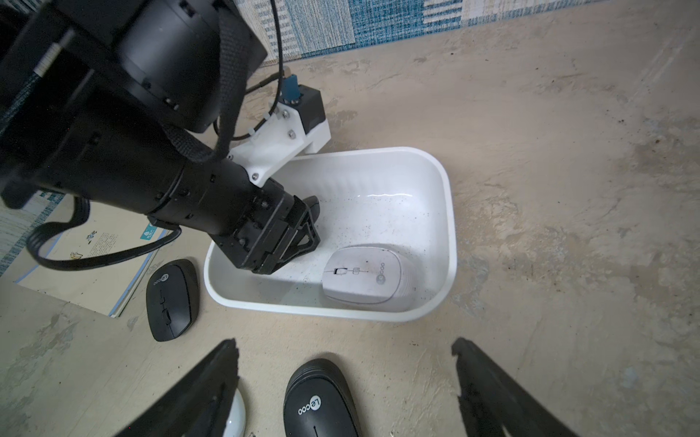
Quick check: fingertips to the black mouse @ x=173, y=287, along the approach axis, how far, in cm? Number only.
=> 17.2
Suppose you drive the end effector forward by 6 cm. Would you still come up short of the white mouse @ x=368, y=279?
=> Yep
Left or right: which way must the jaws travel to line up with the white mouse @ x=368, y=279?
=> right
